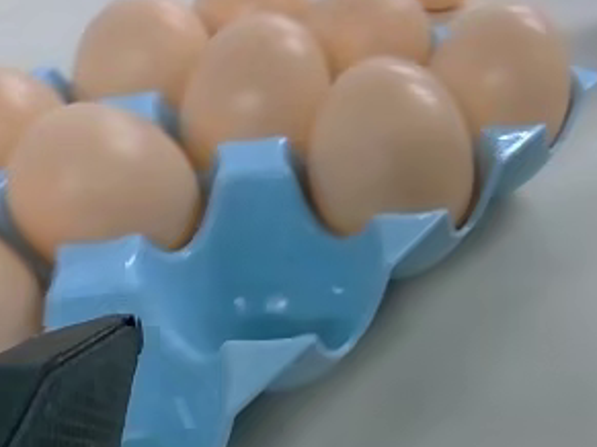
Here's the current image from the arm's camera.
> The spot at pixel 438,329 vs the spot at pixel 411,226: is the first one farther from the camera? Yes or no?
yes
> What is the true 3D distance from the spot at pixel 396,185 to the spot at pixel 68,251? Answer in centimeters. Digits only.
7.2
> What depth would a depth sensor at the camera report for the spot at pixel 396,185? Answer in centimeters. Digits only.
18.5
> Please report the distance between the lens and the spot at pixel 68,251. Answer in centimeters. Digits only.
17.2
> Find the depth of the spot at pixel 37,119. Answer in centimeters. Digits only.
18.7
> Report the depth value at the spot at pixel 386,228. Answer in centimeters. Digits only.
17.3
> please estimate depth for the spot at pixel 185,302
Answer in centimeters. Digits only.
17.6
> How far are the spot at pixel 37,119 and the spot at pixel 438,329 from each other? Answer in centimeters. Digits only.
10.7
